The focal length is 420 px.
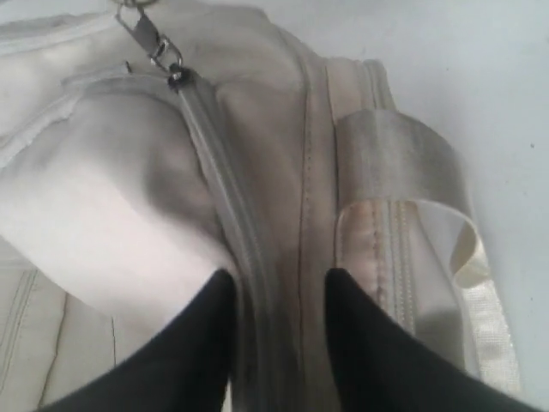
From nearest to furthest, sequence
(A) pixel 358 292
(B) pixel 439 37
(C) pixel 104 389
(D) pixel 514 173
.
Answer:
(C) pixel 104 389 < (A) pixel 358 292 < (D) pixel 514 173 < (B) pixel 439 37

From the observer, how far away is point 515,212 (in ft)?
0.79

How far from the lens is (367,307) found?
0.09m

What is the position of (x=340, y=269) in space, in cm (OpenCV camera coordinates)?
(1.8, 2.3, 11.6)

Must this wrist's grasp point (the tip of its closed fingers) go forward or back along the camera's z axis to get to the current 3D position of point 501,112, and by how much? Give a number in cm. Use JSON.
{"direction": "forward", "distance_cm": 14.8}

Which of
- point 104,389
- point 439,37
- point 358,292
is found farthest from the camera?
point 439,37

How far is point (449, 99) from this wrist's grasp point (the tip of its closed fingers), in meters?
0.22

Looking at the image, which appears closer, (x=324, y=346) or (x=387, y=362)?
(x=387, y=362)

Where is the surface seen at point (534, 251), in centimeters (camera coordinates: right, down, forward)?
(14.0, 3.5, 23.0)

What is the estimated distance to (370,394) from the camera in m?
0.07

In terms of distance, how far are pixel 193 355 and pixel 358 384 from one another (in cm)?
3.1

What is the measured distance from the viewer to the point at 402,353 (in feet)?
0.25

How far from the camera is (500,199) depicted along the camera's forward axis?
247 mm

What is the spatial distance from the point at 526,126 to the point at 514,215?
0.06m

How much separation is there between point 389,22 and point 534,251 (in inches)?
7.84

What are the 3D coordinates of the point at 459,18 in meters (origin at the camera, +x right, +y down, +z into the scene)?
(0.133, -0.121, 0.307)

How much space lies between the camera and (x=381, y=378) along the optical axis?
0.223 ft

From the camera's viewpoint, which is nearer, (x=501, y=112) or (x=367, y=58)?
(x=501, y=112)

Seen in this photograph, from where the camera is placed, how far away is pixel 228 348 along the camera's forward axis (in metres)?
0.10

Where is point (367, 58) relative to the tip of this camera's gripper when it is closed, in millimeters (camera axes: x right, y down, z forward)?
(70, -130, 207)

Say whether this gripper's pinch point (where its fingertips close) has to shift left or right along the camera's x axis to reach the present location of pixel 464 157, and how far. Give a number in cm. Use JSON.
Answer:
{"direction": "right", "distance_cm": 11.7}

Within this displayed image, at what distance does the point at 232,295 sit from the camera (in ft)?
0.34

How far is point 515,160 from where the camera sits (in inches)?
9.93

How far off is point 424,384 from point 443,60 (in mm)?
279
